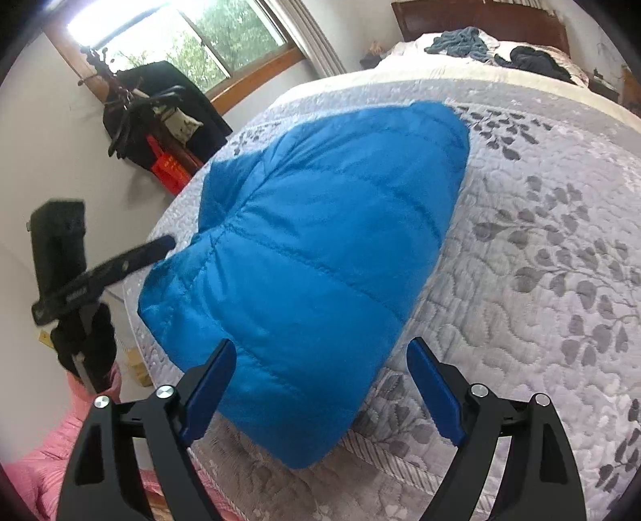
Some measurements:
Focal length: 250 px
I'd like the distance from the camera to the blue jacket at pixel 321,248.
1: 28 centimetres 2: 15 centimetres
2
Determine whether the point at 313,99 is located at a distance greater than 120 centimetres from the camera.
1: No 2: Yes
1
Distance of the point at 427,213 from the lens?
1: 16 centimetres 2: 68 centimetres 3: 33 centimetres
1
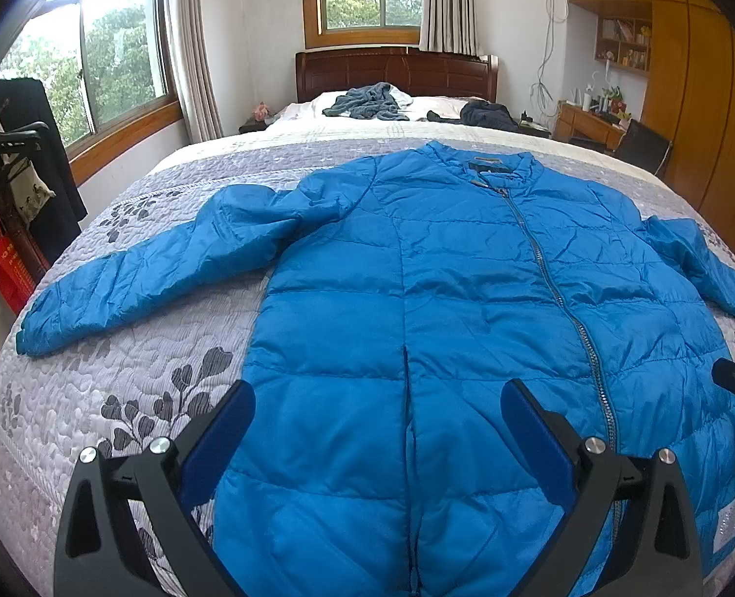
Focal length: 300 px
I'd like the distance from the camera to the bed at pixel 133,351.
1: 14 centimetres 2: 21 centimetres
2
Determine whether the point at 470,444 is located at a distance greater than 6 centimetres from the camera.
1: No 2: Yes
2
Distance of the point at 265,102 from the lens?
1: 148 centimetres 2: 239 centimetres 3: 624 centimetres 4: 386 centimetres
2
